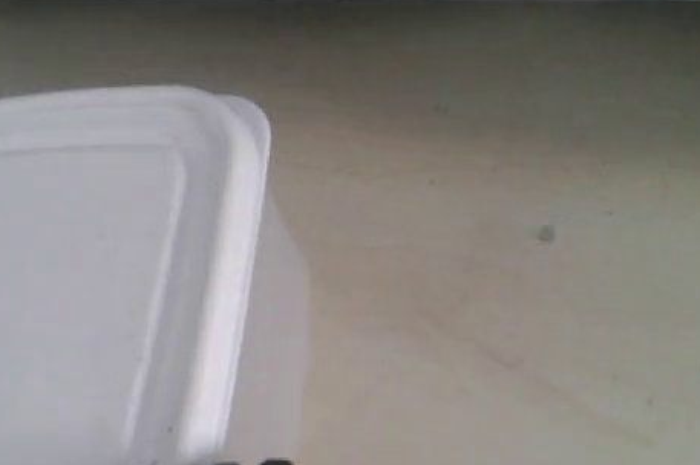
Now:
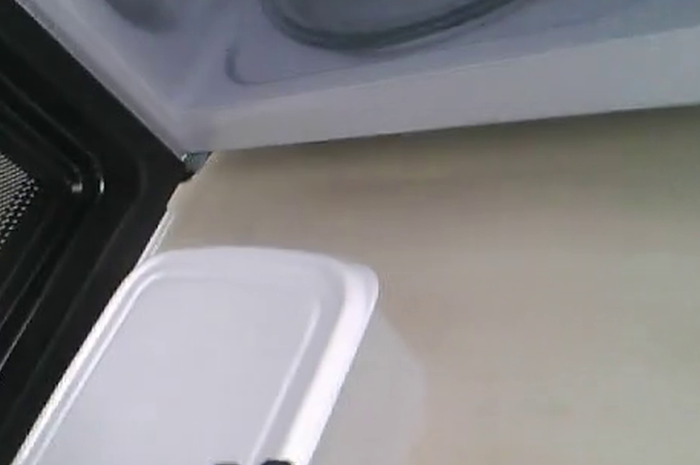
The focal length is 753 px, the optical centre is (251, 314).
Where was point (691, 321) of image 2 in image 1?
[425, 266]
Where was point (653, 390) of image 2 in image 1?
[380, 349]
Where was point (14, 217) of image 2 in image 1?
out of view
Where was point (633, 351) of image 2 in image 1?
[362, 298]
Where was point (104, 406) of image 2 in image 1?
out of view
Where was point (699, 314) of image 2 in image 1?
[434, 257]
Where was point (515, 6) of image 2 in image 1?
out of view
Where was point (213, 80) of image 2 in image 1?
out of view
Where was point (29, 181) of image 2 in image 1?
out of view
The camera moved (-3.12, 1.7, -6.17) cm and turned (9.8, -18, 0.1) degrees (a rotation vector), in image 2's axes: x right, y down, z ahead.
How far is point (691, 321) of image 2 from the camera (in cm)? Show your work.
Match in image 1: (425, 266)
Lens distortion: small
Corrected for the turn = (425, 266) rotated by (-9.8, 18, -0.1) degrees = (706, 398)
Shift in y = 398 − 321 = 77 px
Pixels from centre = 398 − 314 = 84 px
Depth = (focal length × move down − pixels from centre × move ahead) ÷ shift = (753 × 1.7 − 84 × (-6.17)) ÷ 77 = (1280.1 − (-518.28)) ÷ 77 = 1798.38 ÷ 77 = 23.4 cm
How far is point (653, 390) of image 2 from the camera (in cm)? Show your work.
Match in image 1: (380, 349)
Lens distortion: small
Corrected for the turn = (380, 349) rotated by (-9.8, 18, -0.1) degrees = (654, 493)
Shift in y = 493 − 390 = 103 px
Pixels from centre = 493 − 314 = 179 px
Depth = (focal length × move down − pixels from centre × move ahead) ÷ shift = (753 × 1.7 − 179 × (-6.17)) ÷ 103 = (1280.1 − (-1104.43)) ÷ 103 = 2384.53 ÷ 103 = 23.2 cm
